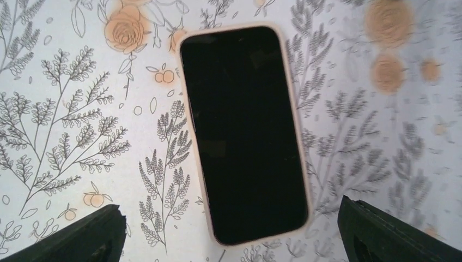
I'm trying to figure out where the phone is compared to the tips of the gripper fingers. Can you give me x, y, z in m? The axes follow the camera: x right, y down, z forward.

0.006, -0.045, 0.074

